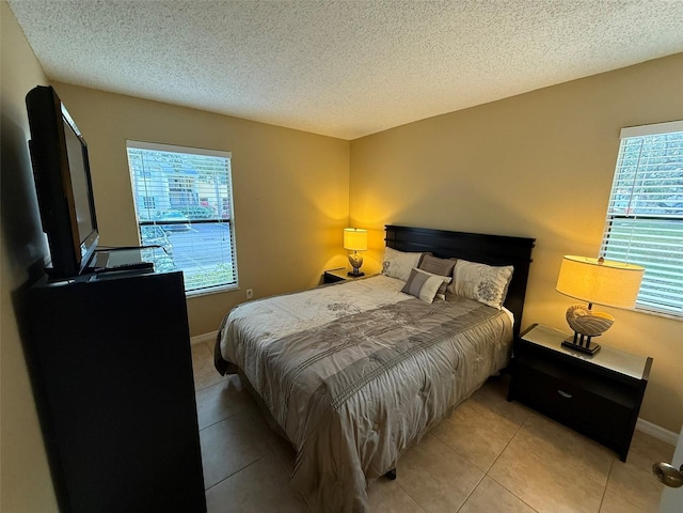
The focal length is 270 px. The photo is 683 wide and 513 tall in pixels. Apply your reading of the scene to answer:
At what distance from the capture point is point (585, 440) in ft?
6.01

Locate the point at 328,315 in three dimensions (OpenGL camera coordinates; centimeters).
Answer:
(-10, -46, -209)

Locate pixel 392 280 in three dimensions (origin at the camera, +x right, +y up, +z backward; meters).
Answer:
(0.57, -0.27, -3.07)

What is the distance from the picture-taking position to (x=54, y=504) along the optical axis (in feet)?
3.64

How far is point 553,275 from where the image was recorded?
2.26 meters

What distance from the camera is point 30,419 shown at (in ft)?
3.21

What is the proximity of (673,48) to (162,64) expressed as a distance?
3.22 metres

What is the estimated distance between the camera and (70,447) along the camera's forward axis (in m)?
1.02

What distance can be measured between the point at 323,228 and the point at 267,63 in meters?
2.29

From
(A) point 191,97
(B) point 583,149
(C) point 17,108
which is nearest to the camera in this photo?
(C) point 17,108

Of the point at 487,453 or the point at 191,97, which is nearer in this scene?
the point at 487,453

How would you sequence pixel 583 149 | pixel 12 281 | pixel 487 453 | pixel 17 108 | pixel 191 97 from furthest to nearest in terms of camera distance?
pixel 191 97 → pixel 583 149 → pixel 487 453 → pixel 17 108 → pixel 12 281

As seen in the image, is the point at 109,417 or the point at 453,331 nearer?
the point at 109,417

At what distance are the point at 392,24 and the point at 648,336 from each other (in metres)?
2.61

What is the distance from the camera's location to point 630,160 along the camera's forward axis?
74.1 inches

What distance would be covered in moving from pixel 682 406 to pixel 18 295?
11.8 ft

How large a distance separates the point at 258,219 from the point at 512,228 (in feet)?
8.84

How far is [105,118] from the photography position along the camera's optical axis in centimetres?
229

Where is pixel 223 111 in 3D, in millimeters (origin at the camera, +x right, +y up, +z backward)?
(-1210, 1484, -2787)

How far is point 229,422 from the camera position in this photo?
194cm

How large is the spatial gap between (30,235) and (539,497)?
279 centimetres

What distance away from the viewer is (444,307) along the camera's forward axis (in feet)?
7.63

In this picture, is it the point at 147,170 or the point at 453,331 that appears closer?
the point at 453,331
